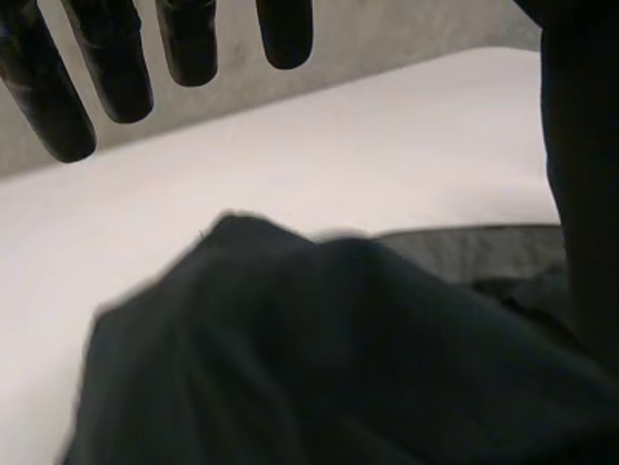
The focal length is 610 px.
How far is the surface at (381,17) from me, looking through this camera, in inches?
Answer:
About 35.1 in from the camera.
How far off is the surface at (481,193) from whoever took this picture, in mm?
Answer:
I'd say 511 mm.
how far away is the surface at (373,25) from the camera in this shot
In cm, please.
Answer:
Its depth is about 88.6 cm.
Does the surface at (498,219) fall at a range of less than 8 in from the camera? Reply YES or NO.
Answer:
NO
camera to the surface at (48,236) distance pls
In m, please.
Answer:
The camera is 0.543 m from the surface at (48,236).
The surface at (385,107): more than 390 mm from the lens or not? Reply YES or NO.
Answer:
YES
